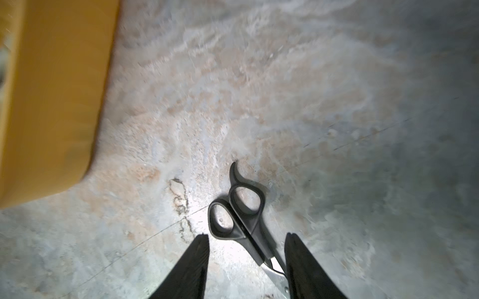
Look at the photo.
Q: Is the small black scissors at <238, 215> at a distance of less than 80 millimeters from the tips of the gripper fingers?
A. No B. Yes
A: B.
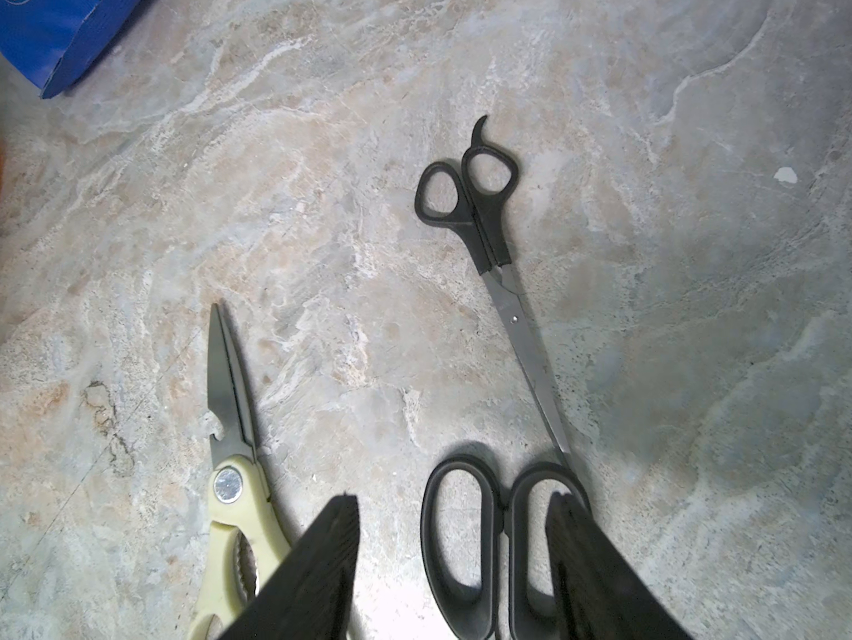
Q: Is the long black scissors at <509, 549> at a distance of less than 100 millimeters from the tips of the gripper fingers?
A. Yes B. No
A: A.
